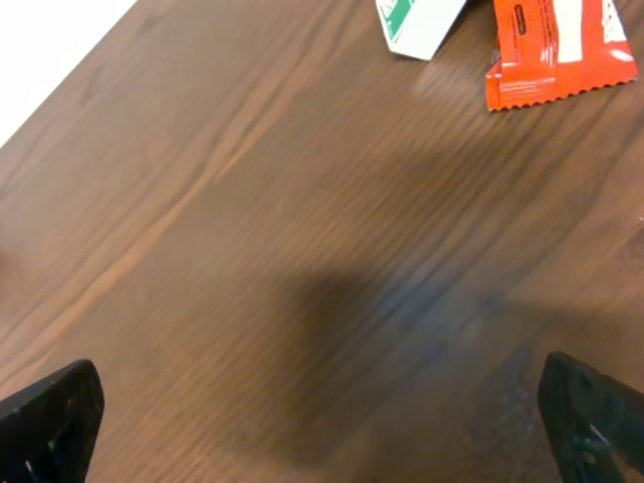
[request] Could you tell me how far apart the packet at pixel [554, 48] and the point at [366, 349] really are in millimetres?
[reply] 135
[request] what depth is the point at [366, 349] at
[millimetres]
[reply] 166
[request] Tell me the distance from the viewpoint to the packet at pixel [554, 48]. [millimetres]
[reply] 166
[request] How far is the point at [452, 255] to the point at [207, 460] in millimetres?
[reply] 130
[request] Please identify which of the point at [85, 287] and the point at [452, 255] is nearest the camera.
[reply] point at [452, 255]
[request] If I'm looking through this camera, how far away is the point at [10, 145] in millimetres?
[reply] 476
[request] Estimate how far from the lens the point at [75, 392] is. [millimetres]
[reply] 84
